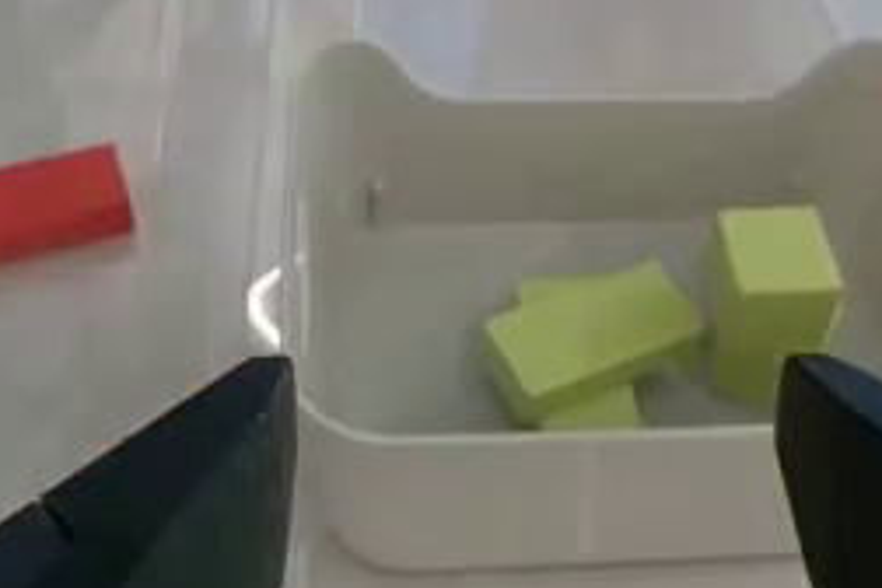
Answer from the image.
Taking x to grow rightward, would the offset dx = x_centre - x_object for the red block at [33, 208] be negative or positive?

positive

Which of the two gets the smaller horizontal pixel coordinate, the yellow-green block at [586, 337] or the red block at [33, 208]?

the red block

